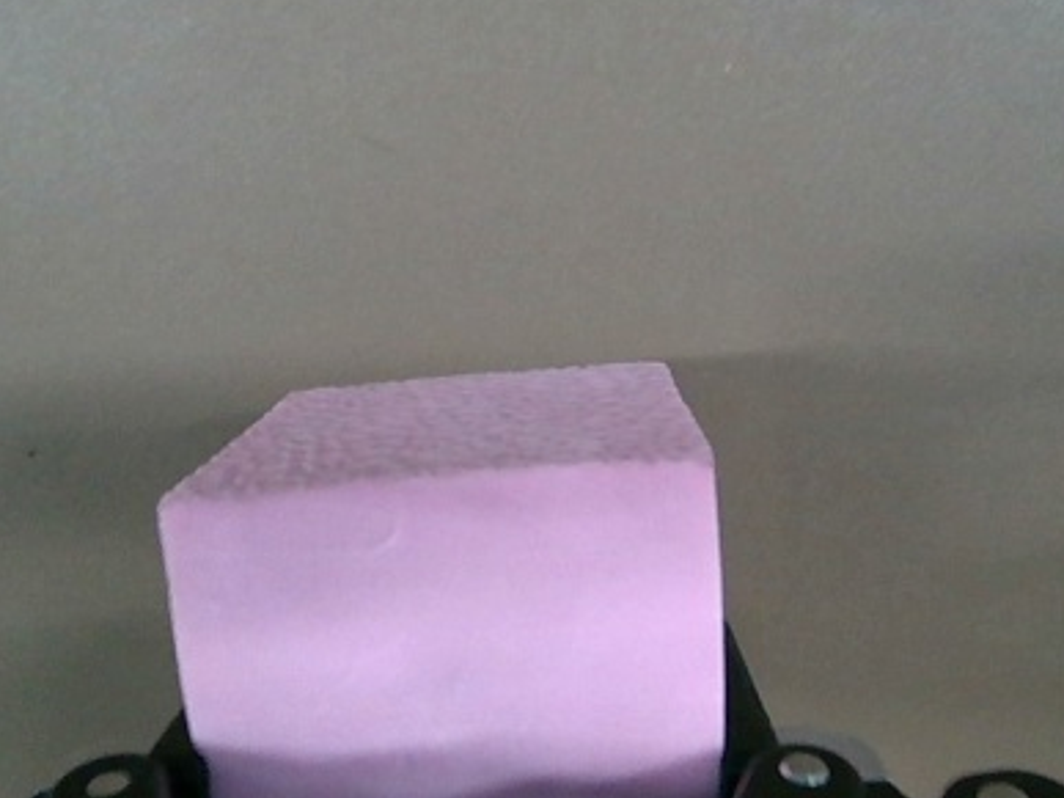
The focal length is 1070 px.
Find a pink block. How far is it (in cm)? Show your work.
Pixel: (449, 584)
Endpoints: (183, 681), (720, 640)
Apparent size = sqrt((720 - 183)**2 + (681 - 640)**2) = 539 px
True size ~ 5.8 cm
Depth = focal length * true size / apparent size = 1070 * 5.8 / 539 = 11.5 cm
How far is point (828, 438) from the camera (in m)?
0.213
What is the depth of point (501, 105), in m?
0.210
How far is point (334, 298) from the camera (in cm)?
21.5
